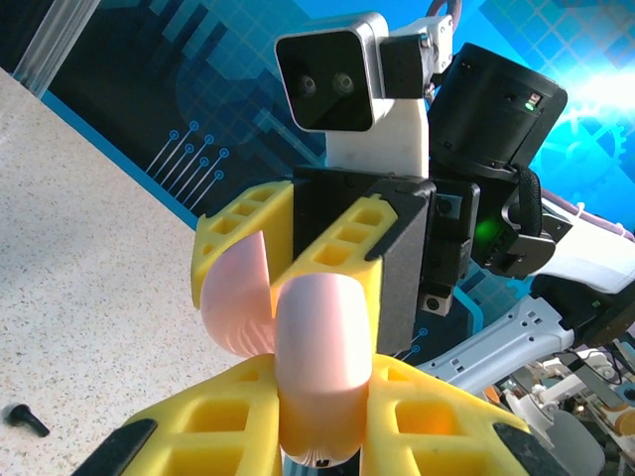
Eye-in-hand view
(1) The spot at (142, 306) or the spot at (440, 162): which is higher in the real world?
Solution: spot at (440, 162)
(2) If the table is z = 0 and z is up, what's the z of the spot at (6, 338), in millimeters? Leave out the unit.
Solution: 0
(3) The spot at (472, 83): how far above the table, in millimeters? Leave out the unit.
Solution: 390
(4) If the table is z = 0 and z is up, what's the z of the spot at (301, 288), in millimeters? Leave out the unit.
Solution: 305
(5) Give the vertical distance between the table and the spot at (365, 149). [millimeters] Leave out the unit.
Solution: 329
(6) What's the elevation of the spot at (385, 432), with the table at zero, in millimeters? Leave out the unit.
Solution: 307
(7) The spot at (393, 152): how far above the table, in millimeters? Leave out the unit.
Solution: 337
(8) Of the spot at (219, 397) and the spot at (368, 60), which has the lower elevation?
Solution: spot at (219, 397)
